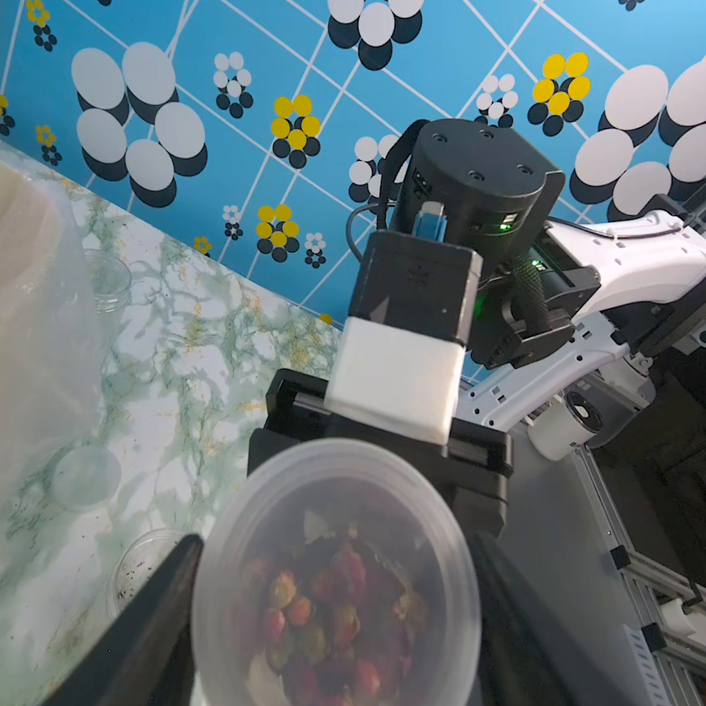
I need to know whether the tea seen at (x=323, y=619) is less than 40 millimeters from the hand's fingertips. Yes.
